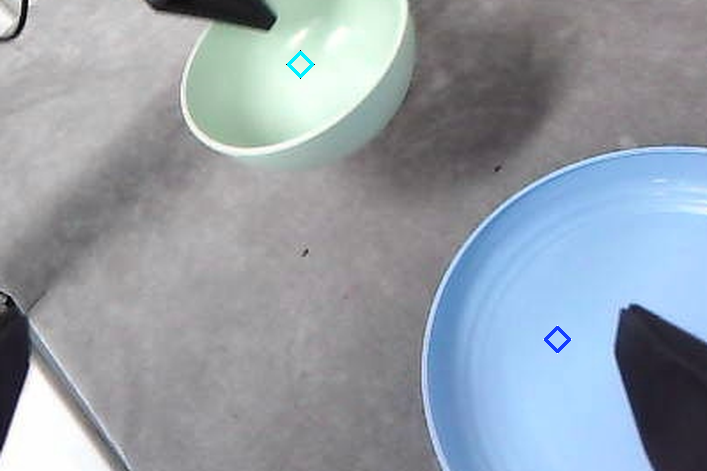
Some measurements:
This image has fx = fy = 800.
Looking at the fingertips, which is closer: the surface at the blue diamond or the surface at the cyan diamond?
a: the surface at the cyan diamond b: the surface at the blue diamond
b: the surface at the blue diamond
